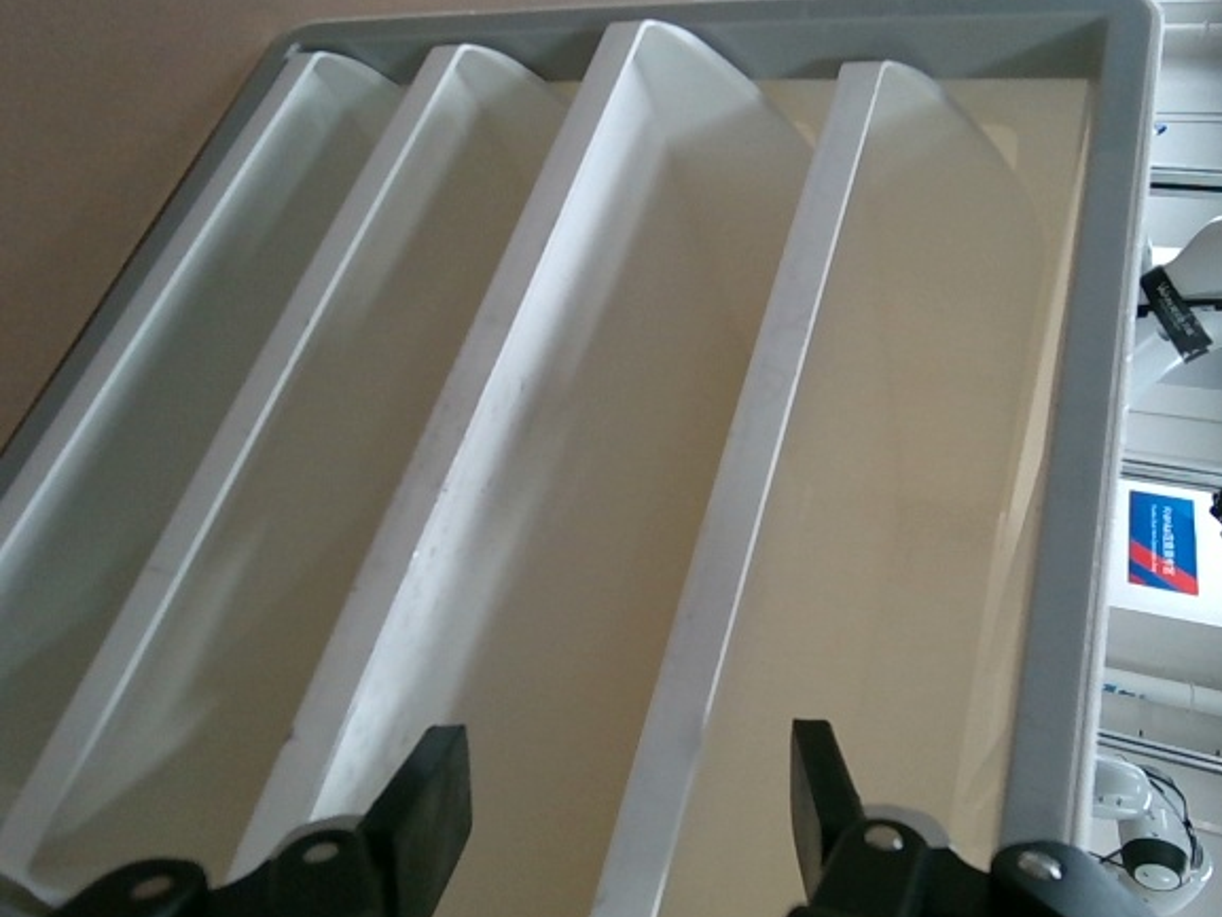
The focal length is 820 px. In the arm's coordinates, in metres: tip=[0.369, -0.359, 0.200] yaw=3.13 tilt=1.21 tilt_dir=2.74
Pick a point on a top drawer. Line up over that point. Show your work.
Top drawer: at (932, 481)
Spot straight below the gripper: (428, 697)
Error right in the picture ≈ 0.083 m
Error up in the picture ≈ 0.030 m
Picture right, in the arm's axes = (cos(yaw), sin(yaw)) = (cos(3.13), sin(3.13)) = (-1.000, 0.012)
Picture up, in the arm's axes = (-sin(yaw), cos(yaw)) = (-0.012, -1.000)
Move = error right · picture right + error up · picture up = 0.083 · (-1.000, 0.012) + 0.030 · (-0.012, -1.000) = (-0.083, -0.029) m
New position = tip + move = (0.369, -0.359) + (-0.083, -0.029) = (0.286, -0.388) m
Distance to move = √((-0.083)² + (-0.029)²) = 0.088 m
Lined up already (within 0.02 m)? 0.088 ≥ 0.02, so no
